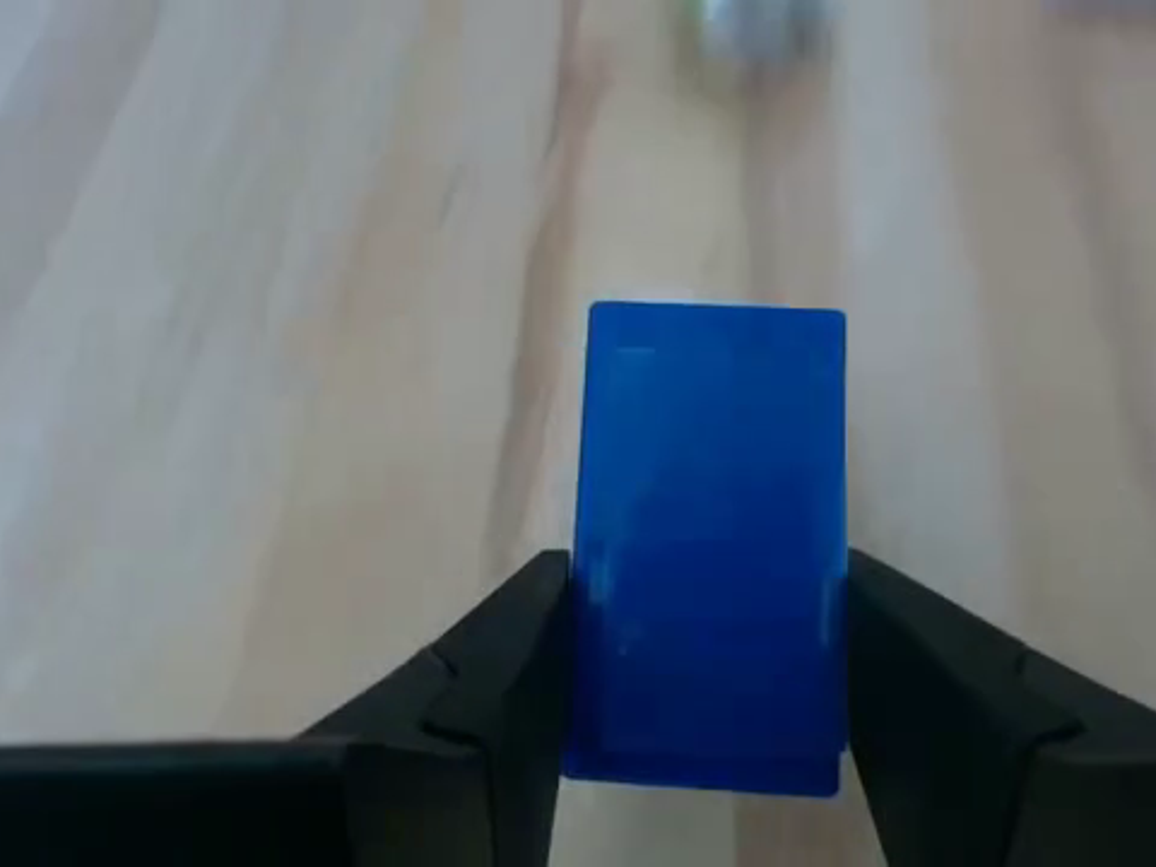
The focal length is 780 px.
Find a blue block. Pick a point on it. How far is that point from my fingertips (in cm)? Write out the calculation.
Where the fingertips would meet: pixel (695, 578), depth: about 11.0 cm
Blue block: pixel (709, 521), depth: about 9.4 cm
Forward = object depth - fingertip depth = 9.4 - 11.0 = -1.6 cm
Right of the fingertips: about 0.0 cm
Down from the fingertips: about -1.0 cm
Straight-line distance = sqrt(forward^2 + right^2 + down^2) = sqrt((-1.6)^2 + 0.0^2 + (-1.0)^2) = 1.9 cm
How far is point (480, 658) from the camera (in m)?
0.07
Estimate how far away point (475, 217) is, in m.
0.18
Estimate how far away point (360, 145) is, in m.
0.20
